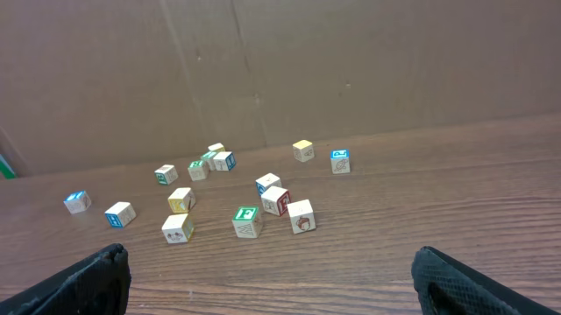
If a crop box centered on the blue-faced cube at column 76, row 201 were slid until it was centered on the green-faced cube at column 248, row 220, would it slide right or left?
right
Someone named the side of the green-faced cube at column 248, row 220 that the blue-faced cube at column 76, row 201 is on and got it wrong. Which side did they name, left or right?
right
